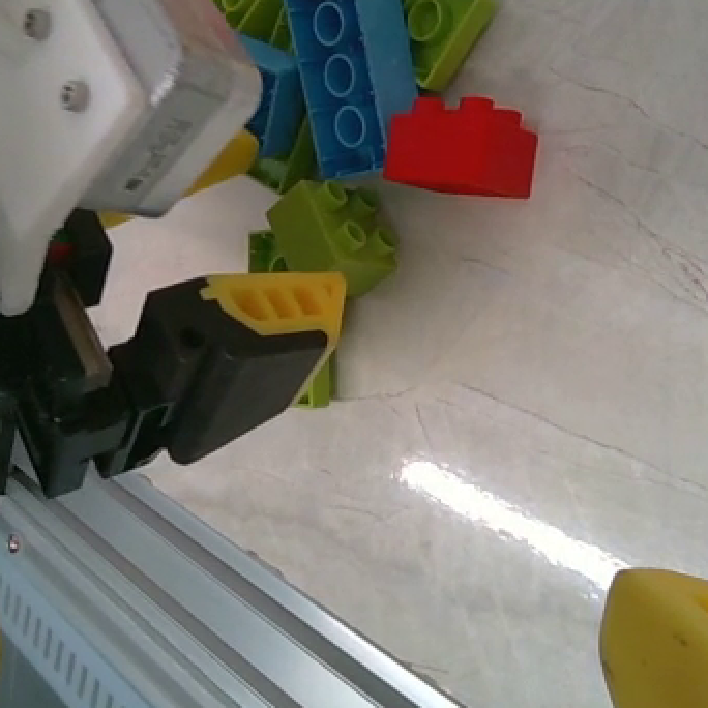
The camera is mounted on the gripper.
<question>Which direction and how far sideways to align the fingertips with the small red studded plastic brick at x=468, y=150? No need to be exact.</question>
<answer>Right: 2 inches</answer>
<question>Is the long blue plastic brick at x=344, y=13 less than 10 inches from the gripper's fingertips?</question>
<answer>Yes</answer>
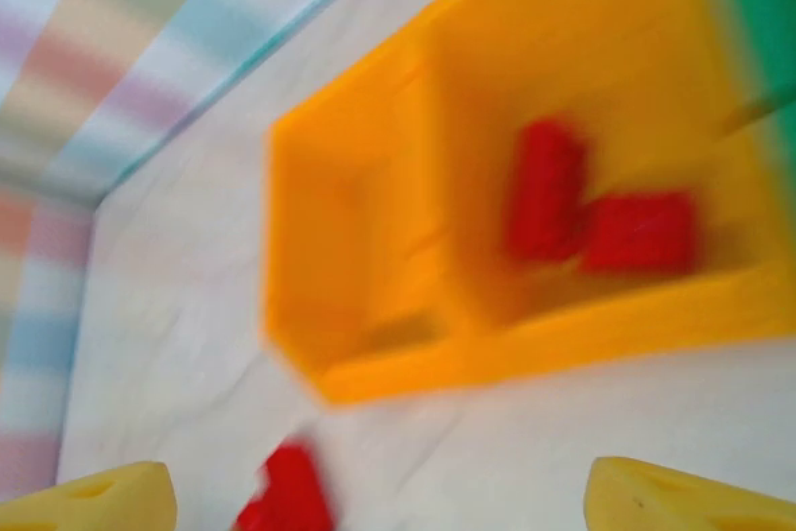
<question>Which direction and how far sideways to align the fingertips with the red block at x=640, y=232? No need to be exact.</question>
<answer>Right: 4 inches</answer>
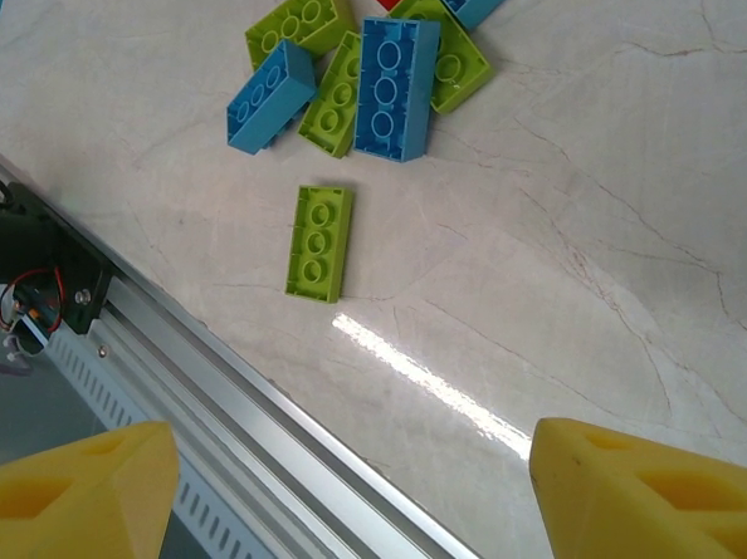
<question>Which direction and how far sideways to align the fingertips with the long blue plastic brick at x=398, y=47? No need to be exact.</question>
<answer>Right: 1 inch</answer>
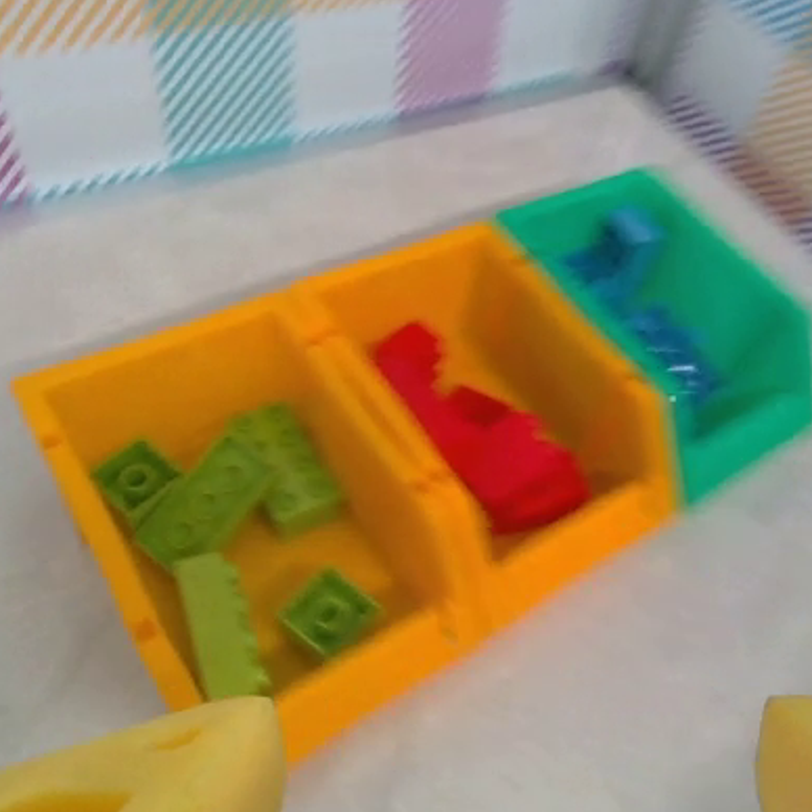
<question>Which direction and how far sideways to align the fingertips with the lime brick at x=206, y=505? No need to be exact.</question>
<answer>Left: 5 inches</answer>
